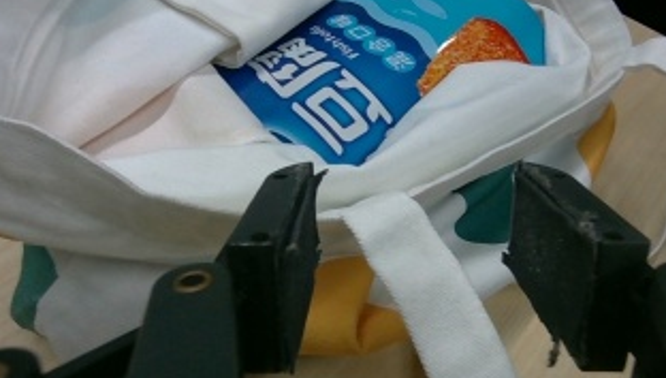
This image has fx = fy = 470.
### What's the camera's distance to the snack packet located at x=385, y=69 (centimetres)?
23.1 centimetres

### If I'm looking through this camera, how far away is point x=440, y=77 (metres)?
0.233 metres

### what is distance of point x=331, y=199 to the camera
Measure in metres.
0.156 metres

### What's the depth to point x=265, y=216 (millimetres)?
82 millimetres

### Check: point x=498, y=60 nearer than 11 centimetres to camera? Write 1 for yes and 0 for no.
0

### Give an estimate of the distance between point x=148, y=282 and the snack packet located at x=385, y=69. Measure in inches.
5.7 inches

